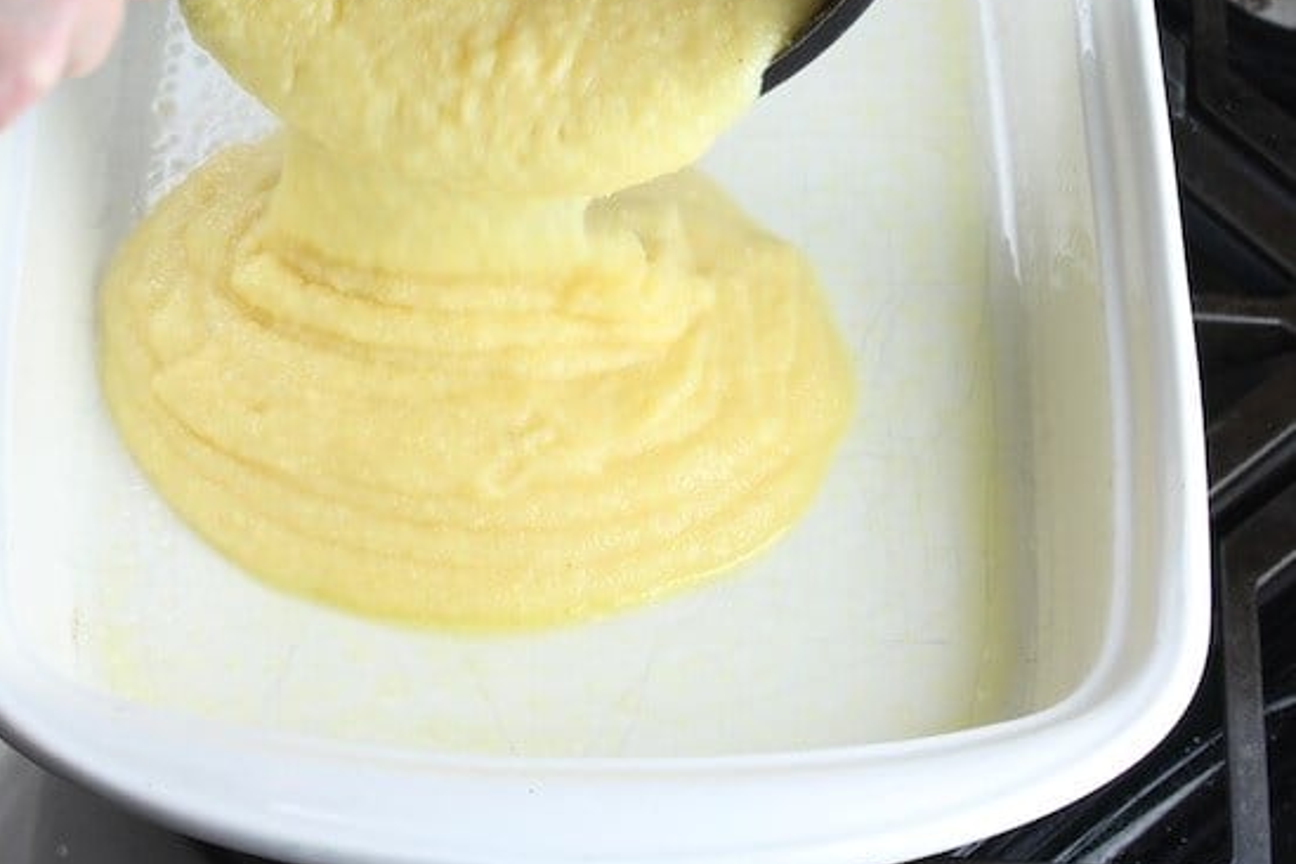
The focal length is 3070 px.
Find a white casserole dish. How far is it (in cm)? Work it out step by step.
Position in the image: (789, 657)
Opposite edges: (5, 732), (1176, 223)
Size in the image = √((1176 - 5)² + (732 - 223)²) = 1277 px
Physical size ≈ 28.4 cm
Distance from the camera = focal length × physical size / size in the image = 3070 × 28.4 / 1277 = 68.3 cm
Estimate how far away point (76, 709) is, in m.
0.604
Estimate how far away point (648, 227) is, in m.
0.735
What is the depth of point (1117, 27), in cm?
70.5
